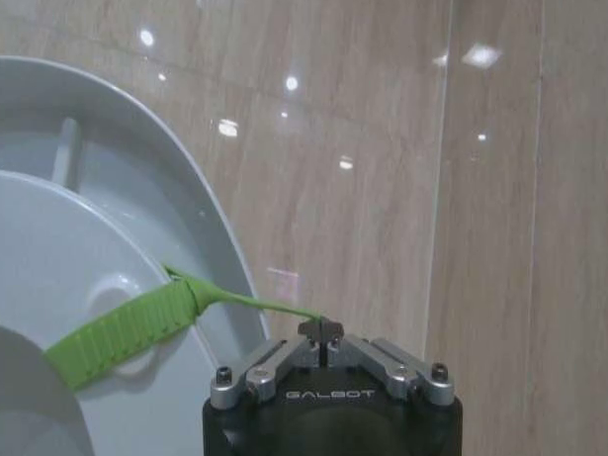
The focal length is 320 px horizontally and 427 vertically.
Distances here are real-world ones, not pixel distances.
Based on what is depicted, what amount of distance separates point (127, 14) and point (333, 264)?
59.7cm

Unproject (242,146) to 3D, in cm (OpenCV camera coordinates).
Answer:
(-12.9, -12.7, 68.0)

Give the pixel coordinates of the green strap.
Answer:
(119, 330)

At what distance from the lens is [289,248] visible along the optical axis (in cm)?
67.3

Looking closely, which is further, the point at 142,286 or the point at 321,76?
the point at 321,76

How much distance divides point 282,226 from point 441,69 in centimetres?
47.6

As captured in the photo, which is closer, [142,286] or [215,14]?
[142,286]

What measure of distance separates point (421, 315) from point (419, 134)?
0.310 m

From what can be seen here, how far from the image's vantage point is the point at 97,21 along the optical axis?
26.73 inches

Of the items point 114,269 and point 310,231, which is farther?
point 310,231

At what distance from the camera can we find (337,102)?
717 millimetres

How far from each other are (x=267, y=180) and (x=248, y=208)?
5.9 cm

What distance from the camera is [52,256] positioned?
0.584 ft

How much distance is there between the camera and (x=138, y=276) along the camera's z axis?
180mm

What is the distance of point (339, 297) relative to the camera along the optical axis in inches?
26.58

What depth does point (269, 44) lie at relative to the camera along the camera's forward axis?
71.2 cm

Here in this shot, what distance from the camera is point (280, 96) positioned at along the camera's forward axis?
701mm

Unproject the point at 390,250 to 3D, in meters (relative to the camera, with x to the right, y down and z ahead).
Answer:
(0.192, 0.039, 0.699)
